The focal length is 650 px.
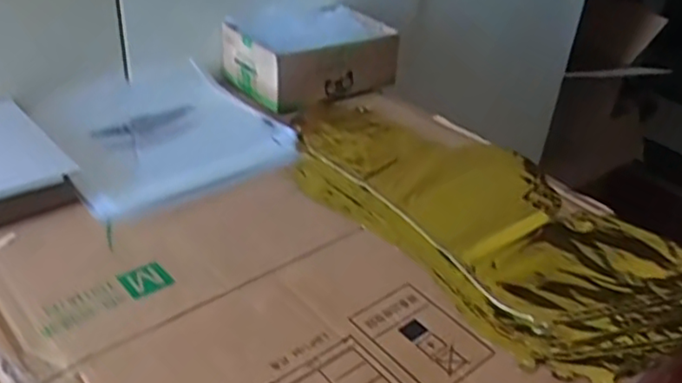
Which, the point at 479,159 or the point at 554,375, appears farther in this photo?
the point at 479,159

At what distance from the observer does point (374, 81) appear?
0.83 meters

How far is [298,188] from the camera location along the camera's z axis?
2.067 ft

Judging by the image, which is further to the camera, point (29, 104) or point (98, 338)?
point (29, 104)

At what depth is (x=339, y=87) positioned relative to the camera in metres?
0.81

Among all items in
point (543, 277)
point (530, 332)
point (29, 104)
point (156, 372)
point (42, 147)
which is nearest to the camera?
point (156, 372)

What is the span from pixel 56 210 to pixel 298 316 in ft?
0.79

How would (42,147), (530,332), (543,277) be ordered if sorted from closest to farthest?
1. (530,332)
2. (543,277)
3. (42,147)

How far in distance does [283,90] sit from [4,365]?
1.376 ft

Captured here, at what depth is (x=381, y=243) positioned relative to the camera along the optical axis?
57.0 cm

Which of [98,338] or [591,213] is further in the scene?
[591,213]

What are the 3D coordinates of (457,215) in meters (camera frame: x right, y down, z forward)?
(0.132, 0.027, 0.736)

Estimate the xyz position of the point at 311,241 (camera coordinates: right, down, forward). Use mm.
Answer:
(-25, 43, 559)

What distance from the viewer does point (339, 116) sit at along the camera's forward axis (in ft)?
2.51

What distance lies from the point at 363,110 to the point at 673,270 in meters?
0.39

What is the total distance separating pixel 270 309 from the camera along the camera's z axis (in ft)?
1.63

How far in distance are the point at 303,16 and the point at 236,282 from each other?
489mm

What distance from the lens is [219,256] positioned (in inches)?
21.23

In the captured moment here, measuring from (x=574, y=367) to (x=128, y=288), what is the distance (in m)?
0.34

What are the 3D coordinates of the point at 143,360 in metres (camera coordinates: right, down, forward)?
(-0.133, 0.114, 0.447)

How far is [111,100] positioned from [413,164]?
1.156 ft

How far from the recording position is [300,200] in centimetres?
61.4

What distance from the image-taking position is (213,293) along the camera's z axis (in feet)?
1.66
